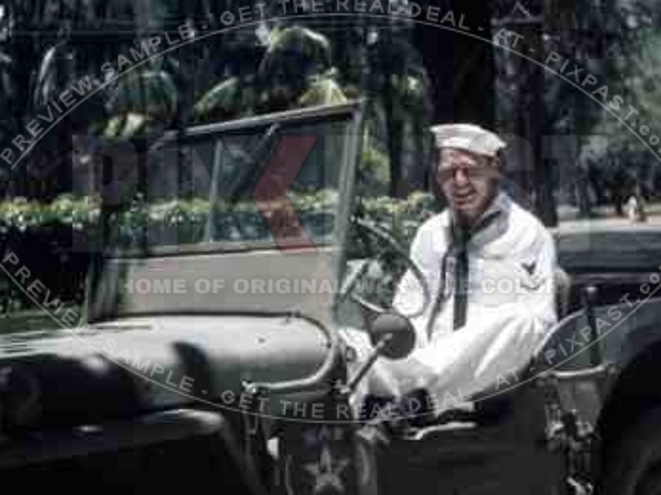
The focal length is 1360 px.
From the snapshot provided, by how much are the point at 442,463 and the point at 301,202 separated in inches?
40.4

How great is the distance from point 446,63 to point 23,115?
28406 mm

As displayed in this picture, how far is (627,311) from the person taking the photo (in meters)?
5.19

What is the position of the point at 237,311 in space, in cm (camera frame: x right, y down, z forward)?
(-33, 22, 480)

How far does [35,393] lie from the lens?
3782 millimetres

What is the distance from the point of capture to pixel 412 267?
4992mm

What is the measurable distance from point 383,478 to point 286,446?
334 millimetres

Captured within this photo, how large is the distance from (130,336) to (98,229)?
1.04m

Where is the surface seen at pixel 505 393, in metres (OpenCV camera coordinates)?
(0.61, 0.51, 4.78)

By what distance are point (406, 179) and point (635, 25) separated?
27.2m

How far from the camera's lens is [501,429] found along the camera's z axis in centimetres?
475

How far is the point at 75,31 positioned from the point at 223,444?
30.8m

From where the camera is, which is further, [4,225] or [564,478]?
[4,225]

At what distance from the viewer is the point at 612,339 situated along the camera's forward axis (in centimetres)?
508

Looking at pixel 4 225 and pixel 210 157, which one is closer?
pixel 210 157

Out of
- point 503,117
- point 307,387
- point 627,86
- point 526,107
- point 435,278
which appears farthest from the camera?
point 627,86

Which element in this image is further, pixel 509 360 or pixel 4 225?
pixel 4 225

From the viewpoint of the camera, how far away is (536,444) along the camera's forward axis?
4867 millimetres

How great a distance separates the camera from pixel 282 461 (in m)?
4.37

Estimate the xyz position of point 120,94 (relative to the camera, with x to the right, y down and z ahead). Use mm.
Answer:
(-4227, -3093, 27465)

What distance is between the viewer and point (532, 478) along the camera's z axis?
487 cm

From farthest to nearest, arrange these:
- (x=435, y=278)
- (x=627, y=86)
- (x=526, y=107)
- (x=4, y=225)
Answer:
(x=627, y=86)
(x=4, y=225)
(x=526, y=107)
(x=435, y=278)

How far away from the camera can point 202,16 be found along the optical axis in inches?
1339
